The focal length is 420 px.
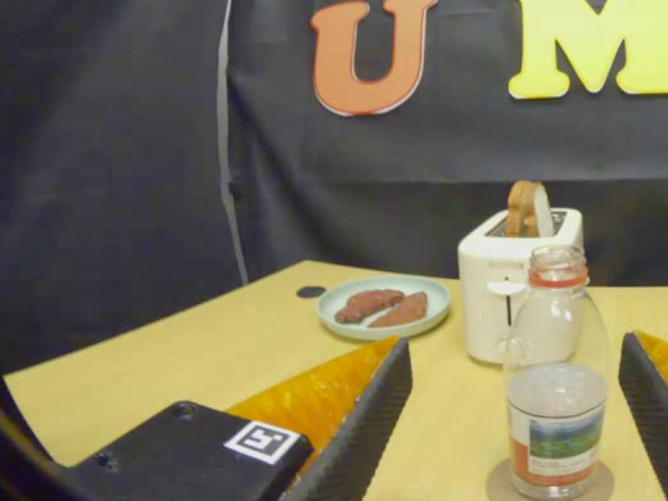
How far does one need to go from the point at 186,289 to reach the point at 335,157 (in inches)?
22.69

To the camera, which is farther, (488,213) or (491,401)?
(488,213)

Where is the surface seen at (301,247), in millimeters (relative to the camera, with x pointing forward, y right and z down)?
(1086, -85, -7)

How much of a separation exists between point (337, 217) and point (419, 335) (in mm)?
474

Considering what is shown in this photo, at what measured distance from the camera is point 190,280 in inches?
43.64

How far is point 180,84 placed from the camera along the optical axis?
1016 millimetres

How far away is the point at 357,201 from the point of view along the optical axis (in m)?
0.92

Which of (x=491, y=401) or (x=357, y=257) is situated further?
(x=357, y=257)

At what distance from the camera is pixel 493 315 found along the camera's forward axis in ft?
1.37

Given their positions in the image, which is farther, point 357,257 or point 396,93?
point 357,257

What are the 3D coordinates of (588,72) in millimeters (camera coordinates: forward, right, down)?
(568, 424, -357)

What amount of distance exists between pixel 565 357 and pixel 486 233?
30.9 cm

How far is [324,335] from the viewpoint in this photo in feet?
1.98

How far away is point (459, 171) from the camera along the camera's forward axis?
75.5 cm

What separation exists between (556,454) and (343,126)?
852mm

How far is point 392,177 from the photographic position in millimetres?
848

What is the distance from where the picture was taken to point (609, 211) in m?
0.60

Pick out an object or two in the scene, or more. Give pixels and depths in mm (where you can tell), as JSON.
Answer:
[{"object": "round brown coaster", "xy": [502, 495], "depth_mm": 260}, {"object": "white toaster", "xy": [492, 296], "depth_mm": 411}, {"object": "clear glass bottle", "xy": [556, 423]}]
